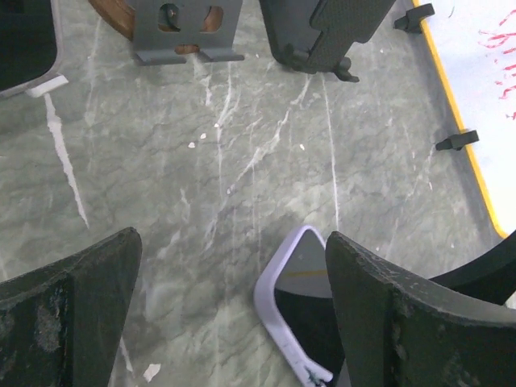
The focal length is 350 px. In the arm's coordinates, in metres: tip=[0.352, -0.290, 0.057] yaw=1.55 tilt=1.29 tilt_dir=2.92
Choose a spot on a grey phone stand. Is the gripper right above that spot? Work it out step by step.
Grey phone stand: pixel (179, 16)
Going straight down, the gripper lands at: (181, 252)
Error right in the picture ≈ -0.026 m
Error up in the picture ≈ 0.122 m
Picture right, in the arm's axes = (cos(yaw), sin(yaw)) = (cos(1.55), sin(1.55)) = (0.021, 1.000)
Picture up, in the arm's axes = (-sin(yaw), cos(yaw)) = (-1.000, 0.021)
Move = error right × picture right + error up × picture up = -0.026 × (0.021, 1.000) + 0.122 × (-1.000, 0.021) = (-0.123, -0.023) m
Goal = tip + move = (0.352, -0.290) + (-0.123, -0.023) = (0.229, -0.313) m
Distance to move = √((-0.123)² + (-0.023)²) = 0.125 m
Lined up (within 0.02 m)? 0.125 ≥ 0.02, so no
